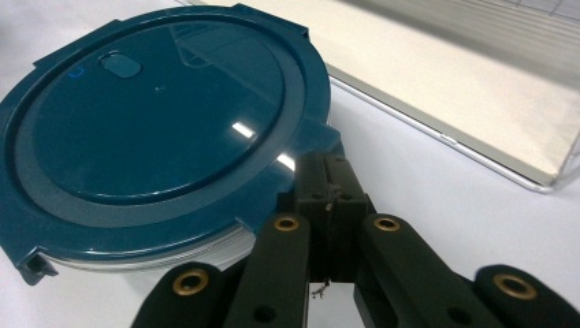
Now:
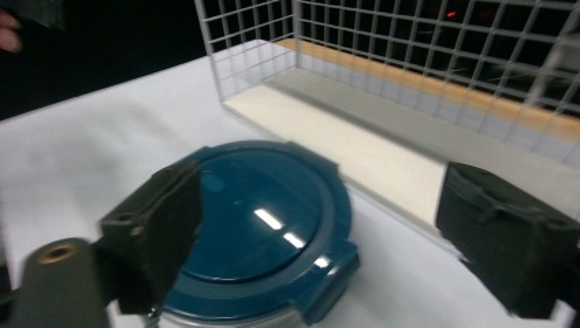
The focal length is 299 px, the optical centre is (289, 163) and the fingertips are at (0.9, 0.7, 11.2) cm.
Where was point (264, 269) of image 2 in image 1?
[201, 176]
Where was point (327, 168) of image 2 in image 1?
[292, 34]
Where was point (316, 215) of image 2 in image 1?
[278, 96]
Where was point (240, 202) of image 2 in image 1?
[163, 88]
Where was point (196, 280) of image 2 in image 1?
[97, 200]
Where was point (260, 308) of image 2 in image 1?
[195, 233]
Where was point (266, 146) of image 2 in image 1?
[203, 13]
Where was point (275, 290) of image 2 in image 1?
[218, 203]
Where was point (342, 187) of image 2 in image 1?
[315, 57]
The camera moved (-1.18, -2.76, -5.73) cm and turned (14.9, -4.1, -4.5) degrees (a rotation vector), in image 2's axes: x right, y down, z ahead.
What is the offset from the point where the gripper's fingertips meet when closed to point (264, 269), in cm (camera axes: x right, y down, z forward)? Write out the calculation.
In image 1: (201, 176)
Lens distortion: small
Without the rotation = (201, 176) rotated by (-14.9, 4.1, 4.5) degrees = (217, 249)
Parallax in x = 217 - 264 = -47 px
Pixels from centre = 217 - 289 = -72 px
Depth = (focal length * move right - pixels from centre * move ahead) / parallax = (299 * (-1.18) - (-72) * (-5.73)) / (-47) = (-352.82 - 412.56) / (-47) = -765.38 / (-47) = 16.3 cm
Right of the camera = (x - centre x) * depth / focal length = (264 - 289) * 16.3 / 299 = -1.4 cm
Down from the camera = (y - centre y) * depth / focal length = (269 - 163) * 16.3 / 299 = 5.8 cm
From the fingertips = (right, down, depth) - fingertips = (-1.4, 5.8, 16.3) - (0.9, 0.7, 11.2) = (-2.3, 5.1, 5.1) cm
Would the fingertips close on that exact spot? no
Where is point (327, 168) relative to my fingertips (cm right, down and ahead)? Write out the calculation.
In image 1: (292, 34)
Lens distortion: small
Without the rotation = (292, 34) rotated by (-14.9, 4.1, 4.5) degrees = (319, 120)
Parallax in y = 120 - 168 = -48 px
Pixels from centre = 120 - 163 = -43 px
Depth = (focal length * move down - pixels from centre * move ahead) / parallax = (299 * (-2.76) - (-43) * (-5.73)) / (-48) = (-825.24 - 246.39) / (-48) = -1071.63 / (-48) = 22.3 cm
Right of the camera = (x - centre x) * depth / focal length = (327 - 289) * 22.3 / 299 = 2.8 cm
Down from the camera = (y - centre y) * depth / focal length = (168 - 163) * 22.3 / 299 = 0.4 cm
From the fingertips = (right, down, depth) - fingertips = (2.8, 0.4, 22.3) - (0.9, 0.7, 11.2) = (1.9, -0.3, 11.1) cm
Would the fingertips close on that exact spot? no
